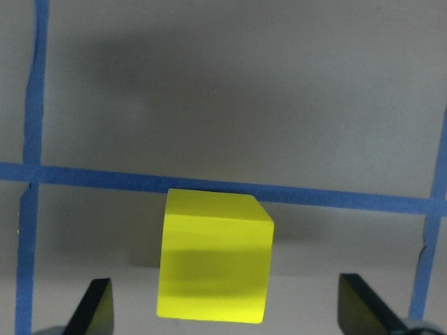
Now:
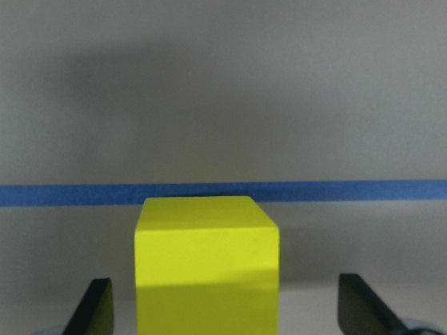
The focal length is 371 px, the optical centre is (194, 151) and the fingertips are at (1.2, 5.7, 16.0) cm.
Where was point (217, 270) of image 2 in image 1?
[224, 249]
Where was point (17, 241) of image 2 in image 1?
[61, 213]
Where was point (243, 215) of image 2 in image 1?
[247, 210]
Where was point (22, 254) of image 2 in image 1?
[64, 224]
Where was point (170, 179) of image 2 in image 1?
[189, 174]
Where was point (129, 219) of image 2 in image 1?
[154, 205]
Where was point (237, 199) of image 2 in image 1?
[243, 197]
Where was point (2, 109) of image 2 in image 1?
[60, 105]
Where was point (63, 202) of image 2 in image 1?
[102, 185]
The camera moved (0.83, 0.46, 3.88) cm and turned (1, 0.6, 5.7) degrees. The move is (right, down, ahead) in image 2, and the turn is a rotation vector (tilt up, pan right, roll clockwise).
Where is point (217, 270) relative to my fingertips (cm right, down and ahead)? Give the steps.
Same point in image 1: (224, 249)
Lens distortion: small
Corrected for the turn = (224, 249) rotated by (-1, -0.6, -5.7) degrees = (230, 253)
Disparity in y = 253 - 270 = -17 px
Pixels from centre = 253 - 151 = 102 px
Depth = (focal length · move down - pixels from centre · move ahead) / disparity = (371 · 0.46 - 102 · 3.88) / (-17) = (170.66 - 395.76) / (-17) = -225.1 / (-17) = 13.2 cm
Right of the camera = (x - centre x) · depth / focal length = (217 - 194) · 13.2 / 371 = 0.8 cm
Down from the camera = (y - centre y) · depth / focal length = (270 - 151) · 13.2 / 371 = 4.2 cm
Offset = (right, down, depth) - fingertips = (0.8, 4.2, 13.2) - (1.2, 5.7, 16.0) = (-0.4, -1.5, -2.8) cm
Is that point where the fingertips would close? no
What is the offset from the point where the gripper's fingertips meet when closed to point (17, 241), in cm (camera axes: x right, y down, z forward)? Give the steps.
Same point in image 1: (61, 213)
Lens distortion: small
Corrected for the turn = (61, 213) rotated by (-1, -0.6, -5.7) degrees = (63, 233)
Disparity in x = 63 - 17 = 46 px
Pixels from centre = 63 - 194 = -131 px
Depth = (focal length · move right - pixels from centre · move ahead) / disparity = (371 · 0.83 - (-131) · 3.88) / 46 = (307.93 - (-508.28)) / 46 = 816.21 / 46 = 17.7 cm
Right of the camera = (x - centre x) · depth / focal length = (17 - 194) · 17.7 / 371 = -8.4 cm
Down from the camera = (y - centre y) · depth / focal length = (241 - 151) · 17.7 / 371 = 4.3 cm
Offset = (right, down, depth) - fingertips = (-8.4, 4.3, 17.7) - (1.2, 5.7, 16.0) = (-9.6, -1.4, 1.7) cm
Is that point where the fingertips would close? no
